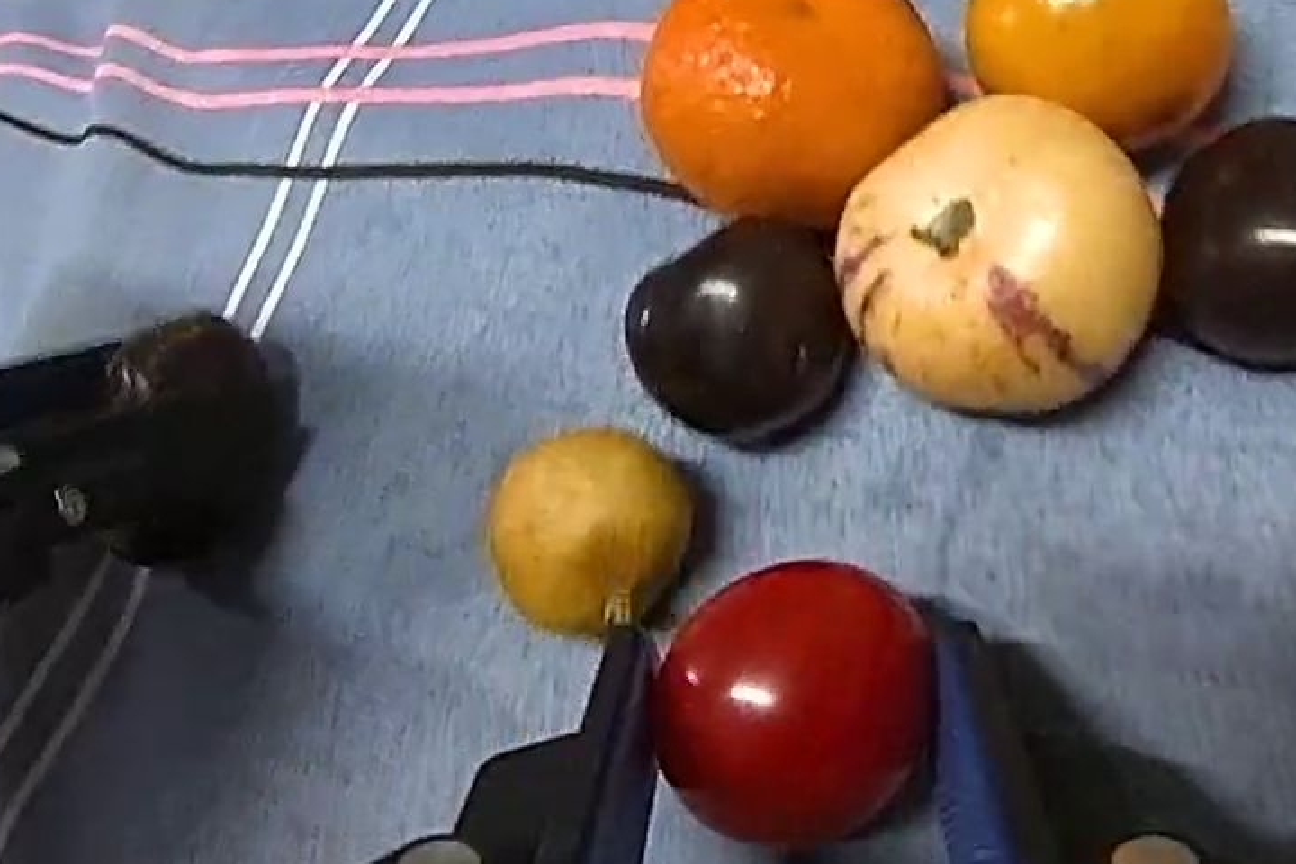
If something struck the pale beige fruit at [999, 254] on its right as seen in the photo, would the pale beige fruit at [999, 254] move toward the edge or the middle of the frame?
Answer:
the middle
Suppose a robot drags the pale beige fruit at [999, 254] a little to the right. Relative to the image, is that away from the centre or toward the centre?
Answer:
away from the centre
